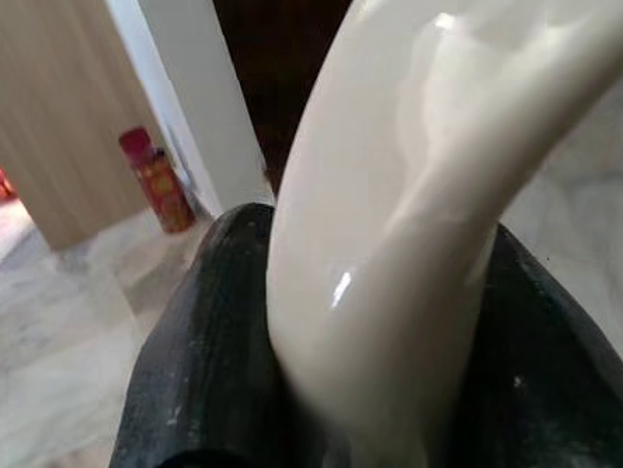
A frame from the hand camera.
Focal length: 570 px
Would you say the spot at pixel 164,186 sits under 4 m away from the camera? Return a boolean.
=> true
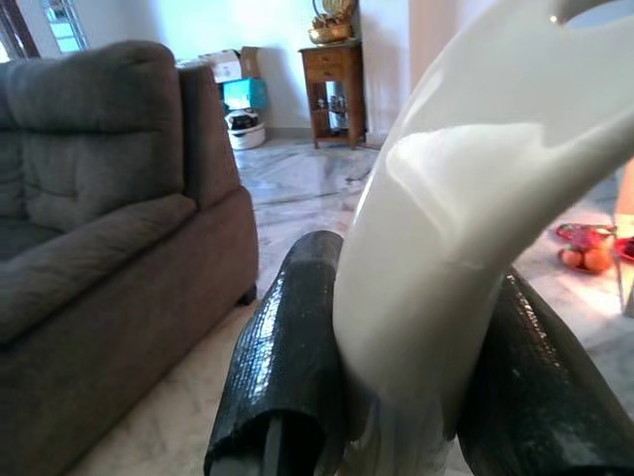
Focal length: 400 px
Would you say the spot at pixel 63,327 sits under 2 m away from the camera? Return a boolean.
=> true
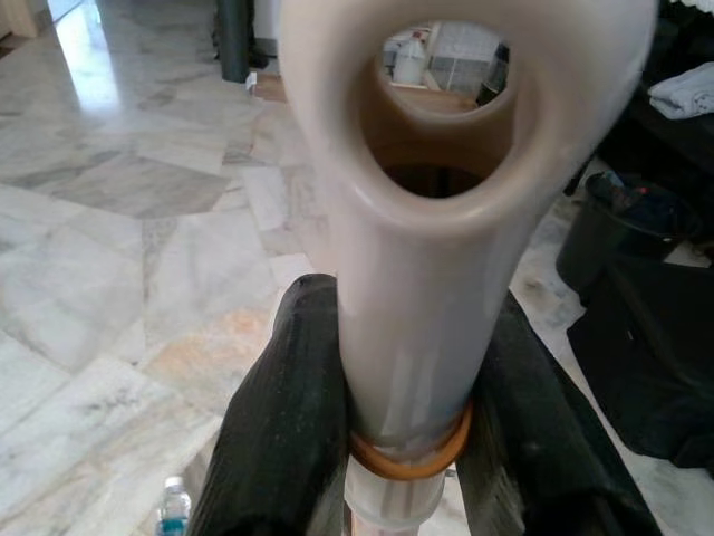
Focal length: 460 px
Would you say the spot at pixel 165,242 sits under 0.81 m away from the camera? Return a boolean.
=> false
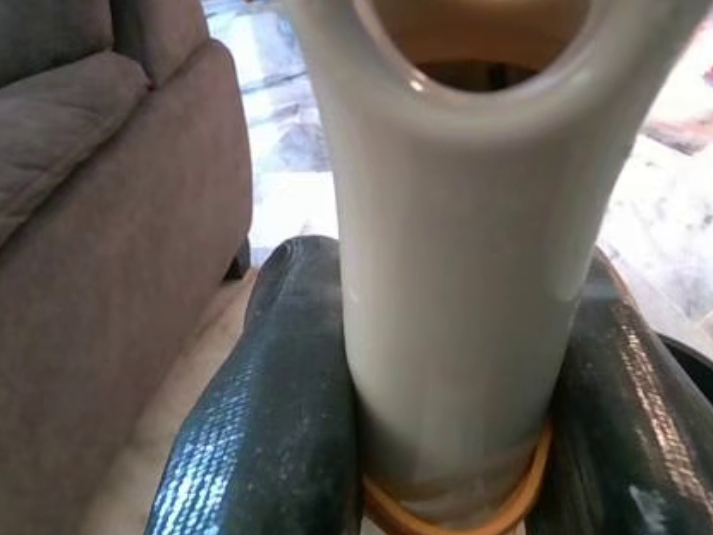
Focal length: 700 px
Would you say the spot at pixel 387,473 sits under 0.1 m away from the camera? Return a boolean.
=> true
